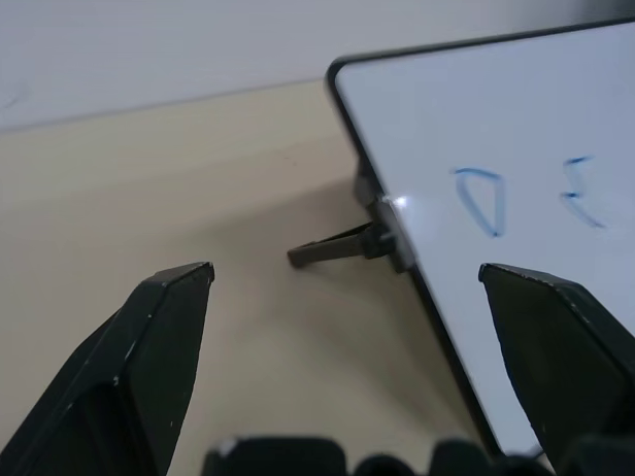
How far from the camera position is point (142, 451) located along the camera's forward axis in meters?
0.064

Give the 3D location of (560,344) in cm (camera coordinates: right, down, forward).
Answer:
(4.3, 1.9, 7.1)

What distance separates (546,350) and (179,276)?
73 millimetres

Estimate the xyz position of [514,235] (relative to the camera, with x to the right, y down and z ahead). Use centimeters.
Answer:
(10.7, -0.1, 22.0)

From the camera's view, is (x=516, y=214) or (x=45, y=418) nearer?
(x=45, y=418)

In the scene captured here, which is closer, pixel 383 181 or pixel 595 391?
pixel 595 391

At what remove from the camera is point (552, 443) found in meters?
0.074

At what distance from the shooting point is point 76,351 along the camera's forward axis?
6.5cm

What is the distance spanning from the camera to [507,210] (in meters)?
0.224

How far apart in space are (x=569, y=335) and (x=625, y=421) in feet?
0.047

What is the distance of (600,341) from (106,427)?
0.254 ft

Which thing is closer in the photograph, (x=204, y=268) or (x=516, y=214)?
(x=204, y=268)

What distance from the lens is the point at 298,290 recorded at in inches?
11.63

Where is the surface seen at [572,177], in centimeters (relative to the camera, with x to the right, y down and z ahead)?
(15.6, -3.7, 24.7)

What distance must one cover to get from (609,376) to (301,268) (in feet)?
0.828

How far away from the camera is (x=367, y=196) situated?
210mm

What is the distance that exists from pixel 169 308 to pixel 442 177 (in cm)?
17.9

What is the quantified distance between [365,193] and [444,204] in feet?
0.138

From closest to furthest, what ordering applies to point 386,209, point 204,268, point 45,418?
point 45,418, point 204,268, point 386,209

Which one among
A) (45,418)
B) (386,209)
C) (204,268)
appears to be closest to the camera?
(45,418)

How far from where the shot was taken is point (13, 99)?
380 mm

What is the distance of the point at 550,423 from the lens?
2.92 inches

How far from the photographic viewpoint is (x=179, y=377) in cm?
7.6
